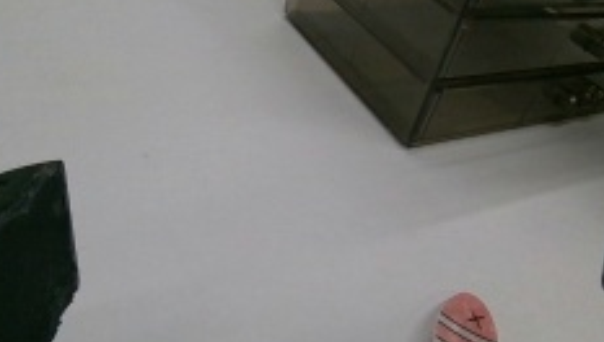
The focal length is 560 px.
Operator: Need the closer of the point at (66,6) and the point at (260,260) to the camera.
Robot: the point at (260,260)
Operator: Find the distance between the point at (524,125) and the camera.
Robot: 0.310 m
Operator: Is the point at (488,112) or the point at (317,250) the nearer one?
Robot: the point at (317,250)
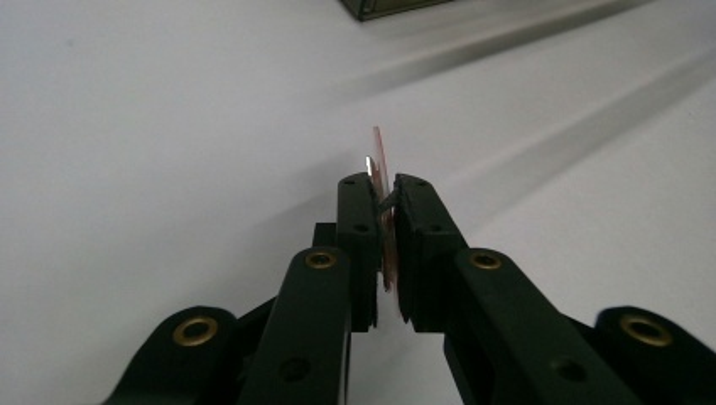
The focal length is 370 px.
Operator: Need the closer of the point at (696,68) and the point at (578,178) to the camera.
Robot: the point at (578,178)
Operator: Find the distance between the point at (468,41) and the camera.
Robot: 0.198 m
Operator: Is the point at (466,294) or the point at (254,194) the nearer one?
Robot: the point at (466,294)
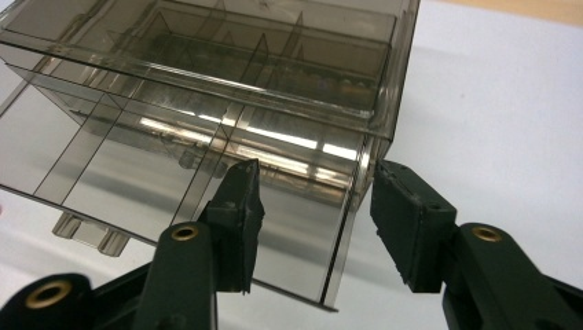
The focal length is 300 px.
Operator: Need the closer of the point at (530,88) and the point at (373,226) to the camera.
Robot: the point at (373,226)
Operator: Find the distance between the point at (222,299) and the camera.
Robot: 0.199 m
Operator: Is the point at (469,228) or the point at (455,143) the nearer one?
Robot: the point at (469,228)
